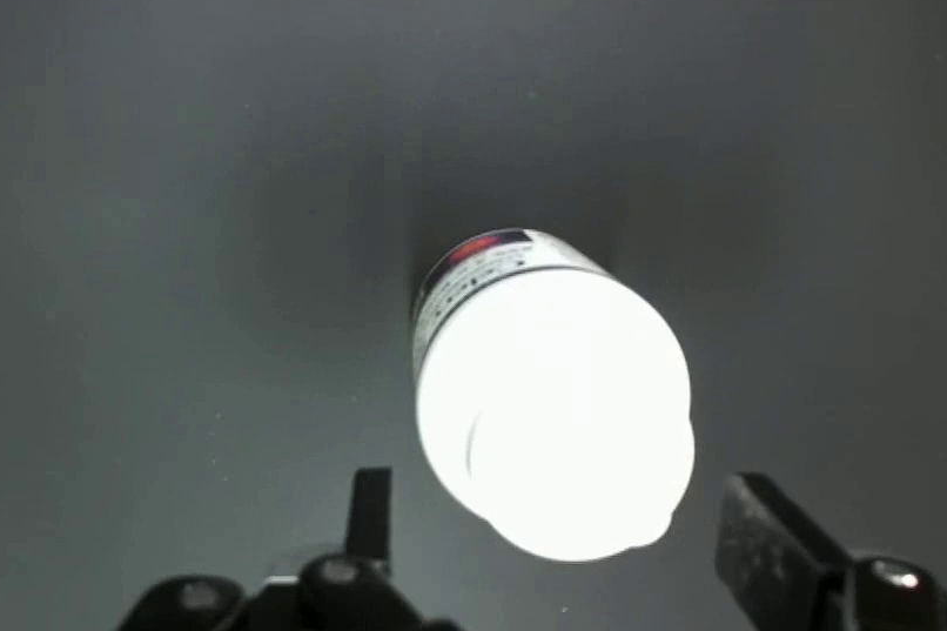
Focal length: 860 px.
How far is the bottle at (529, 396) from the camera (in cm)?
16.5
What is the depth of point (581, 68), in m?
0.224
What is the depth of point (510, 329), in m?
0.163
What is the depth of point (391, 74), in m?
0.223
